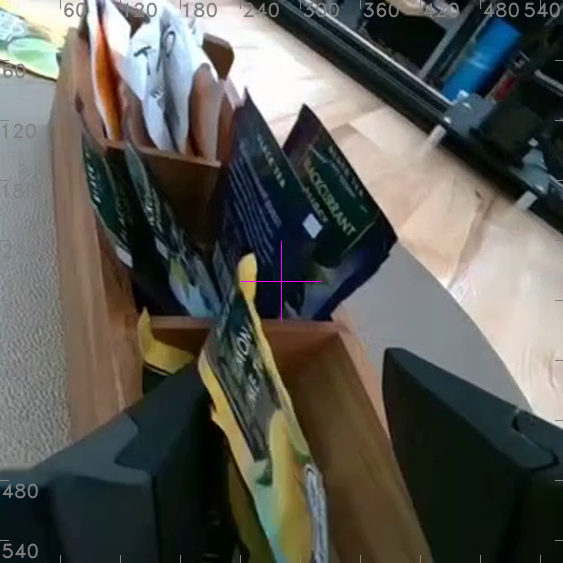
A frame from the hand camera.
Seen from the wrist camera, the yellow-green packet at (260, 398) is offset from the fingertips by 1.0cm to the left.
